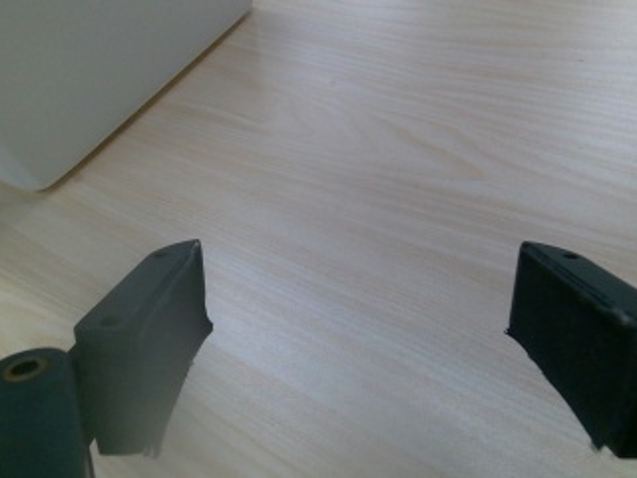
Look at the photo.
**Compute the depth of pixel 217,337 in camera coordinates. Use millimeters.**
The camera is 180 millimeters from pixel 217,337.

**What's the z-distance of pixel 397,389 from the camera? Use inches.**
It's roughly 6.3 inches from the lens.

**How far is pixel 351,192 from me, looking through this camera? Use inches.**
I'd say 8.5 inches.

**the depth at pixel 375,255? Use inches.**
7.6 inches or so.

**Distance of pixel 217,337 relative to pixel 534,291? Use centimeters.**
About 12.9 centimeters apart.

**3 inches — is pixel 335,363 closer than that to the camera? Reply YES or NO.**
NO.

